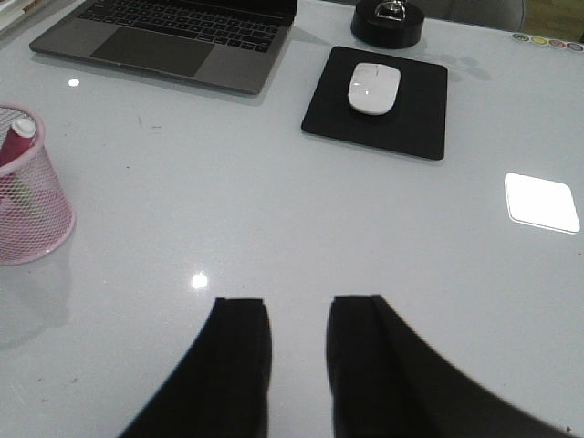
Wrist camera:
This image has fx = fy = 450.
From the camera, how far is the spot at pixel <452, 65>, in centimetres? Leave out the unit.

63.9

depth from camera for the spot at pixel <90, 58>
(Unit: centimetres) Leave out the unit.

56.5

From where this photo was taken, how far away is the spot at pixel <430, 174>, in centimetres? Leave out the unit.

48.1

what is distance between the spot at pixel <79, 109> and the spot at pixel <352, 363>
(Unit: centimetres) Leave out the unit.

51.2

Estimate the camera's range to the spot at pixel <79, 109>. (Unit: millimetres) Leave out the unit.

510

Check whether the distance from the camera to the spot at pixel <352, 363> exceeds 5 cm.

Yep

